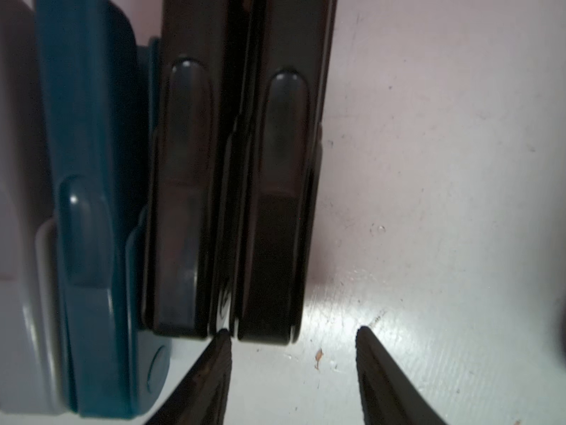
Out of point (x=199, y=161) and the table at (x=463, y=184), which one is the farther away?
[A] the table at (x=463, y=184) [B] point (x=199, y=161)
A
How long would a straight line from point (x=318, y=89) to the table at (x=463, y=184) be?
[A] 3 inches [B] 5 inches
A
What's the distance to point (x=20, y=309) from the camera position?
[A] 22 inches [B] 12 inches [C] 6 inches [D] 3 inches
D
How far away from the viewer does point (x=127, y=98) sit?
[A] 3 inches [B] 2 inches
A
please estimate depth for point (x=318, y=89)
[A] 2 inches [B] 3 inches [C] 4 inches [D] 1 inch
B
